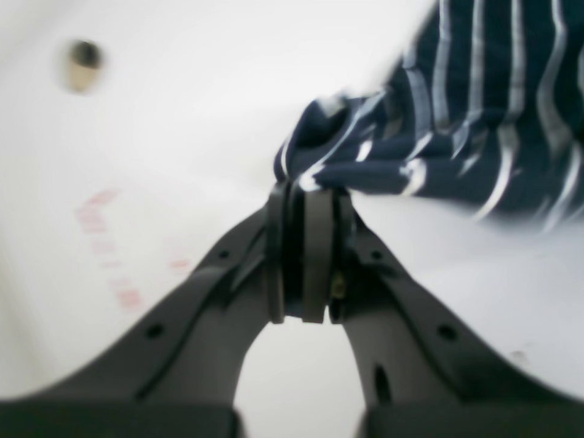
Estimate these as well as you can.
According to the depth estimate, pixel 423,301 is 0.069 m from the camera.
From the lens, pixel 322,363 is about 0.267 m away.
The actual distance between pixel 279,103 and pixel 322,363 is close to 0.225 m.
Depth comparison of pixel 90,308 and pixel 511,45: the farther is pixel 90,308.
